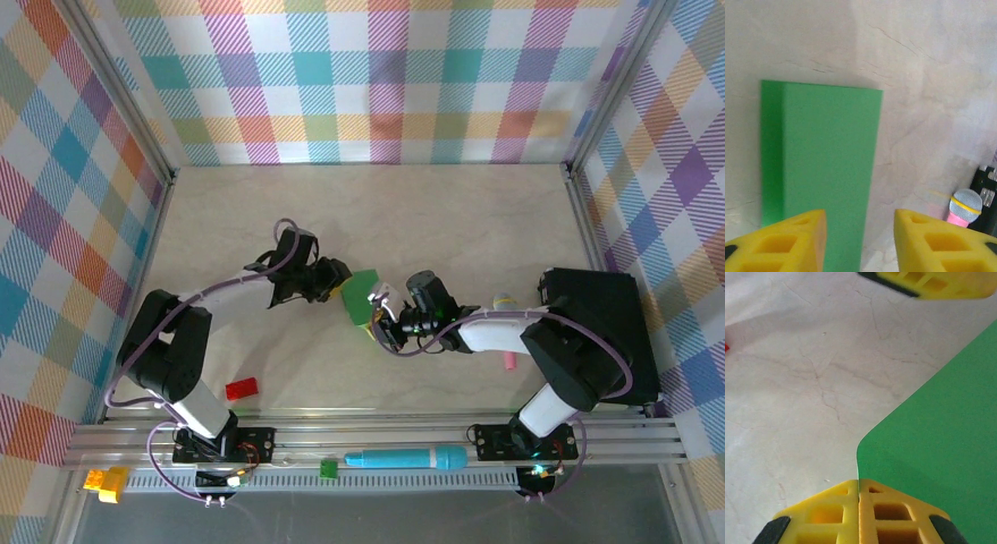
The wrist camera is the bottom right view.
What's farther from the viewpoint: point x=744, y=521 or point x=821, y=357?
Point x=821, y=357
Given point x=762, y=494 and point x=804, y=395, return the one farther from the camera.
Point x=804, y=395
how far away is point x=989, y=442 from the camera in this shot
4.6 inches
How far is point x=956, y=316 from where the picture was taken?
7.4 inches
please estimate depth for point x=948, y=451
4.7 inches
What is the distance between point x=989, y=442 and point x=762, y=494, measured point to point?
6.2 inches
